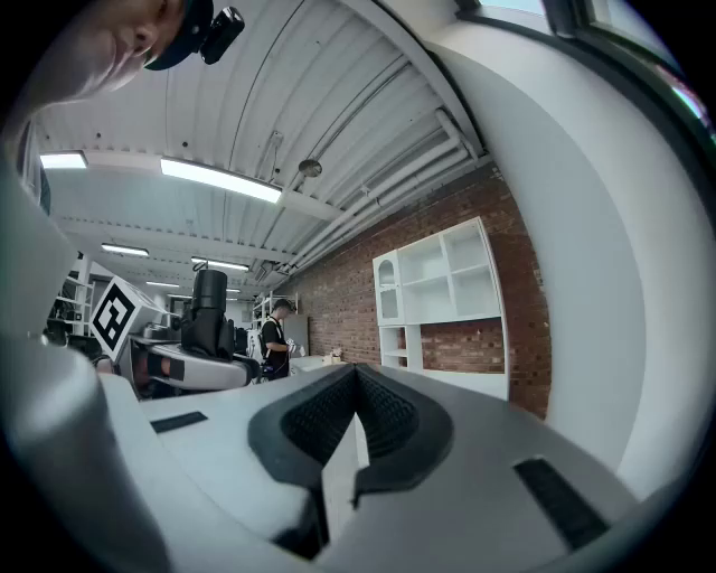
the umbrella located at (209,318) depth	0.154 m
pixel (212,290) range from camera	0.167 m
depth gap pixel (275,290) vs pixel (350,229)	2.733 m
